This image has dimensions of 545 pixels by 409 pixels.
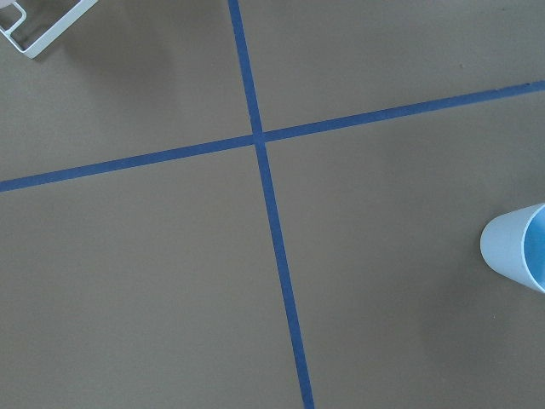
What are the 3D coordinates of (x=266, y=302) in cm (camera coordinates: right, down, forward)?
(-0.6, 9.0, 37.3)

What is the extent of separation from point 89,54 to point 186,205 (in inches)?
6.91

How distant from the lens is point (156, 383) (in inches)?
14.59

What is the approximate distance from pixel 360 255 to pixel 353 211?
0.136 ft

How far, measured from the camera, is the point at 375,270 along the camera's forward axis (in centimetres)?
37.3

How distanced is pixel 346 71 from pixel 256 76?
0.283ft

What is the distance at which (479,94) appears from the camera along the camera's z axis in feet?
1.243

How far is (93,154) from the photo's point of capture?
0.380 meters

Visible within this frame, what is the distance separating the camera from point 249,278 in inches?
14.72

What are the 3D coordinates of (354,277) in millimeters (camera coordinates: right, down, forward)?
(77, 66, 373)

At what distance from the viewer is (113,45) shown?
384 millimetres

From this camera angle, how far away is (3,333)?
1.225ft

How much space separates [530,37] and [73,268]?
0.492 meters

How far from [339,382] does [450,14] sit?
367mm

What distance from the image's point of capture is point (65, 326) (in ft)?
1.224

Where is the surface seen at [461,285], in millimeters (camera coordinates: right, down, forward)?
(178, 74, 372)

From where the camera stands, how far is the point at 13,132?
1.251ft

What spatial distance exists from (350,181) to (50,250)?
11.51 inches
